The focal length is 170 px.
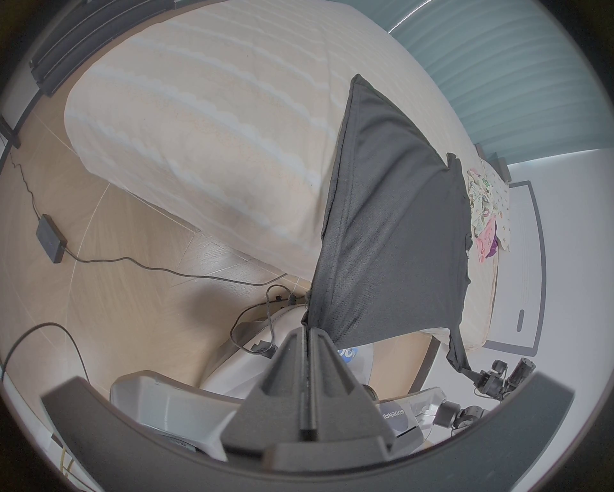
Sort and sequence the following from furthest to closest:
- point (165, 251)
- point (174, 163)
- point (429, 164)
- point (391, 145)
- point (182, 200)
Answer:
point (165, 251)
point (429, 164)
point (391, 145)
point (182, 200)
point (174, 163)

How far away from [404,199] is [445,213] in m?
0.214

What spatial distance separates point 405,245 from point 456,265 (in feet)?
0.923

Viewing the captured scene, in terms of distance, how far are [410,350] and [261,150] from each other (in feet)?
4.790

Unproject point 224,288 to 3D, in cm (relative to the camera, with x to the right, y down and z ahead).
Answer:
(-27.2, 14.0, 51.2)

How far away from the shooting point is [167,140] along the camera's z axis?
12.2 cm

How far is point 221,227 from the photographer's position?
22.0 cm

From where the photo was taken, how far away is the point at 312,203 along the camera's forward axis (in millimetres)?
186

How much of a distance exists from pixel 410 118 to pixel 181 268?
785 mm

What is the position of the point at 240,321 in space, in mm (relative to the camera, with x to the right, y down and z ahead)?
(-228, 258, 520)

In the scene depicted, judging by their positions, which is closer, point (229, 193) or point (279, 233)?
point (229, 193)

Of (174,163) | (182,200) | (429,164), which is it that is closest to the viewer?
(174,163)

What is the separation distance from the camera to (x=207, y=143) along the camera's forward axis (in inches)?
5.37

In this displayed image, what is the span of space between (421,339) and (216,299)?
4.755ft

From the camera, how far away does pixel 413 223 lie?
251 millimetres

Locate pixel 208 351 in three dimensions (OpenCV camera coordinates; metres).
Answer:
(-0.341, 0.365, 0.467)

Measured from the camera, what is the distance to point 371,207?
0.653 ft

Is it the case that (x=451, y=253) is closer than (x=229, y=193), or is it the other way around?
(x=229, y=193)

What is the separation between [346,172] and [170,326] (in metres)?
0.654

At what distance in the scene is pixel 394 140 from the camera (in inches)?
9.90

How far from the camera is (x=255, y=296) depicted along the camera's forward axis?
0.554 m

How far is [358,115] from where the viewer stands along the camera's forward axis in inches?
8.47

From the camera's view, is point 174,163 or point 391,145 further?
point 391,145
